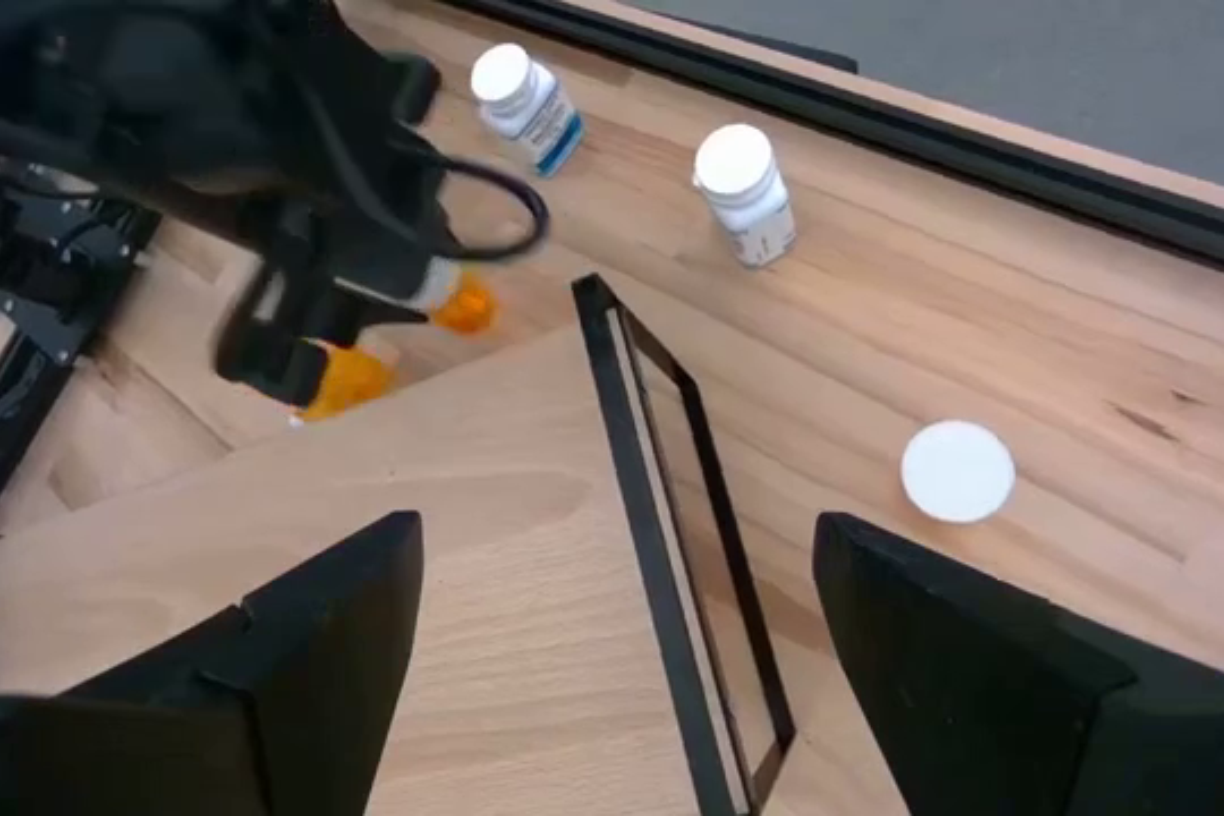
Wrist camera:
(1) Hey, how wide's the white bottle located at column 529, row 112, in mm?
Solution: Roughly 49 mm.
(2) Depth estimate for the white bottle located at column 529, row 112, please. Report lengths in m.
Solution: 0.459 m from the camera.
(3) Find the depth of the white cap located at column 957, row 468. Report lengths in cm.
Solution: It's 32.3 cm away.
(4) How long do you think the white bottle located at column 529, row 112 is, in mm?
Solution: around 88 mm
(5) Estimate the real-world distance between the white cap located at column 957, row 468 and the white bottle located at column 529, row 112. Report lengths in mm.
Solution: About 318 mm.
